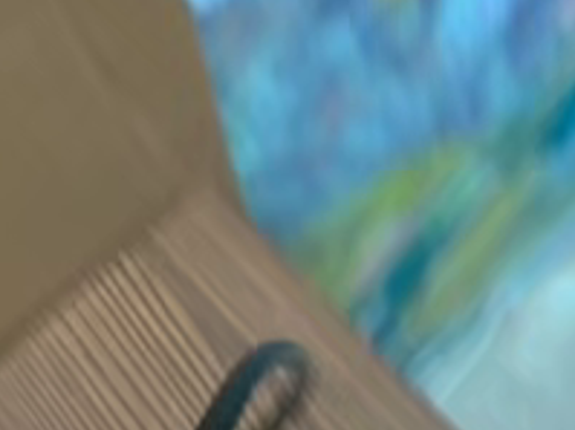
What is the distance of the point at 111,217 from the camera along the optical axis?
17.22 inches

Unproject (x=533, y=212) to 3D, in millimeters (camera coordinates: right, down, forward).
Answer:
(231, 0, 946)

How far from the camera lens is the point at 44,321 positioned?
0.447 m

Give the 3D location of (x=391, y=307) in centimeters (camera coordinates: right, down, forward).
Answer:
(9.0, 8.4, 85.6)

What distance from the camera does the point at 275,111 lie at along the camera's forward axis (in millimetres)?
494

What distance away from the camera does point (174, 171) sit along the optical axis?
45.2 centimetres

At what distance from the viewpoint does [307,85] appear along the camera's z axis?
0.500 metres

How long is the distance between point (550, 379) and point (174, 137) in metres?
0.722

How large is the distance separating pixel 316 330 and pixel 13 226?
0.145 metres

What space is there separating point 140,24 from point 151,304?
0.461 feet

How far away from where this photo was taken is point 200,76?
41.6cm

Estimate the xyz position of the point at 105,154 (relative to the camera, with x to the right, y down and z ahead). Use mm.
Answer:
(-79, -26, 403)

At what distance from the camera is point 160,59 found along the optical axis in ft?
1.291

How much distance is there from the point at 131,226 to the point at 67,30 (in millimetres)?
133

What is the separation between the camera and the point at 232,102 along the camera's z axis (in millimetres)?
463

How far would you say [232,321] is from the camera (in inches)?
17.32
